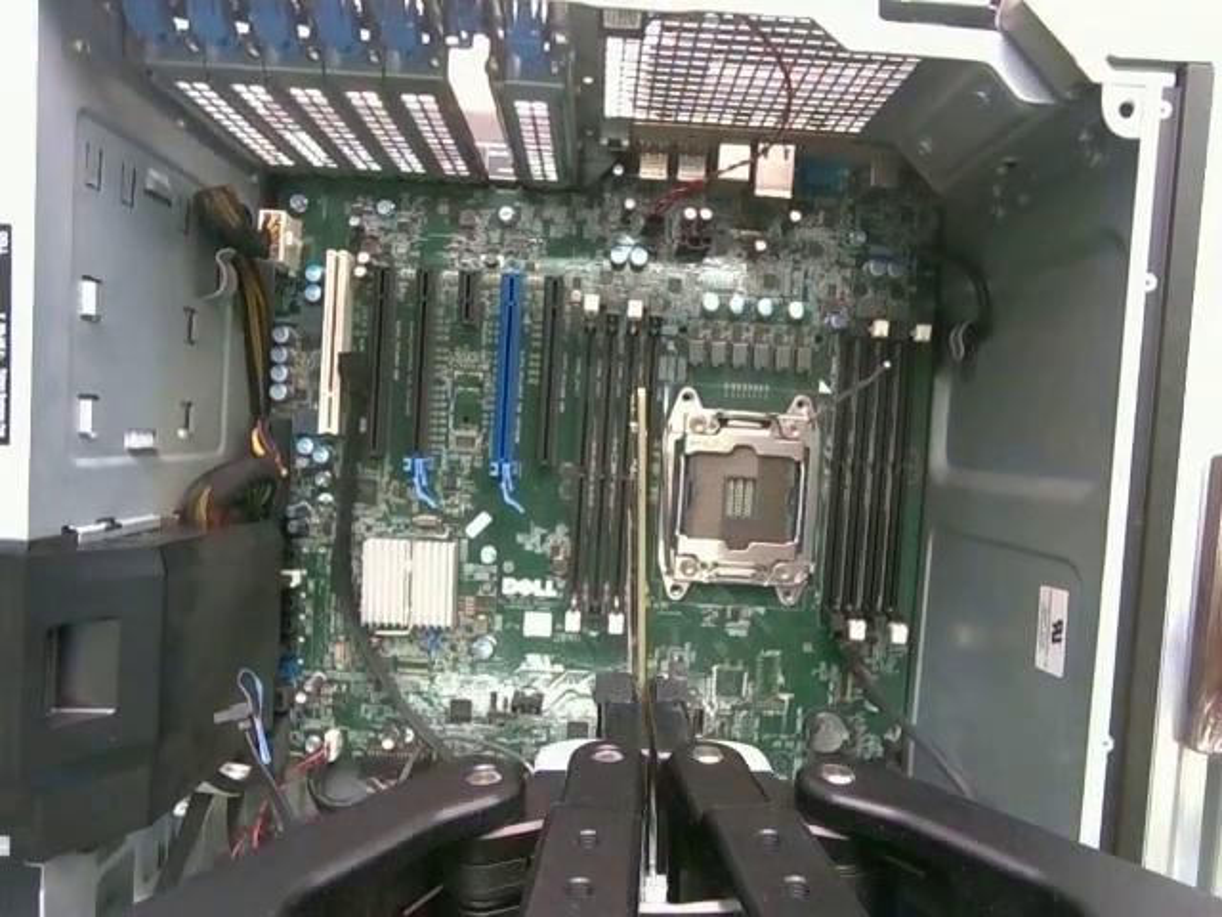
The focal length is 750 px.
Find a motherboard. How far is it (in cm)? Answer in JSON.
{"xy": [739, 488], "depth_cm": 36.8}
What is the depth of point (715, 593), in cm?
37.3
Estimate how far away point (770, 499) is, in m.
0.368
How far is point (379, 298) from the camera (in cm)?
35.7
